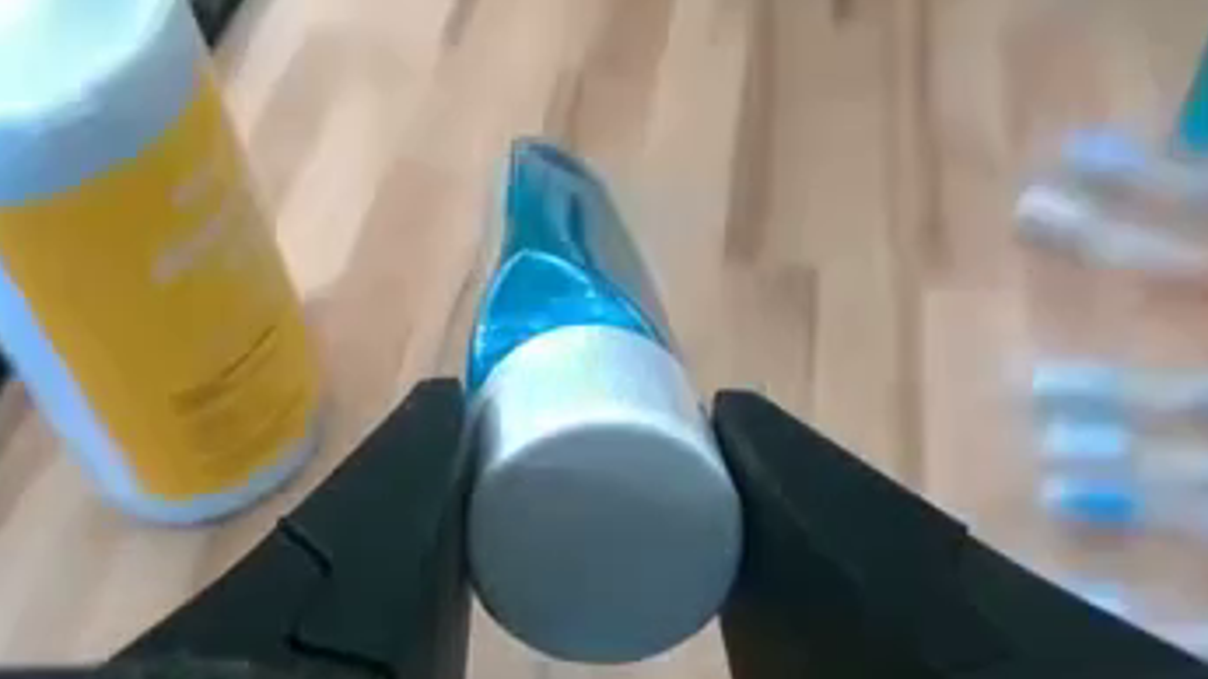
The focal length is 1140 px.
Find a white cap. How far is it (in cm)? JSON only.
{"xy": [600, 519], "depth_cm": 8.7}
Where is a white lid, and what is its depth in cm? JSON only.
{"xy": [19, 75], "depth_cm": 36.0}
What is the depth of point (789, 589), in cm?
7.9
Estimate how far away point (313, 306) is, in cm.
55.5
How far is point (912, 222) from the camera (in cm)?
52.7
